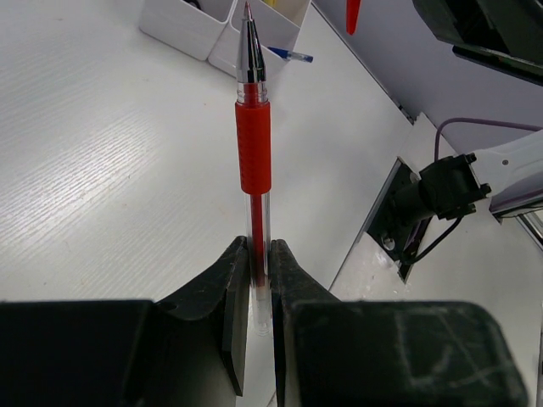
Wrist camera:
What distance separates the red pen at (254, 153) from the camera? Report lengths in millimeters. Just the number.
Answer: 101
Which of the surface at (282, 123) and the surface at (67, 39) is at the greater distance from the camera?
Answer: surface at (282, 123)
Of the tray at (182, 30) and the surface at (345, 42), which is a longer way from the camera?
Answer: surface at (345, 42)
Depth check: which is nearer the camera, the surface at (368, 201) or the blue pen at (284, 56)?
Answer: blue pen at (284, 56)
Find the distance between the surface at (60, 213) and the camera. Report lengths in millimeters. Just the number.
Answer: 301
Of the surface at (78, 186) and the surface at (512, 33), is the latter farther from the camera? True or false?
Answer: false
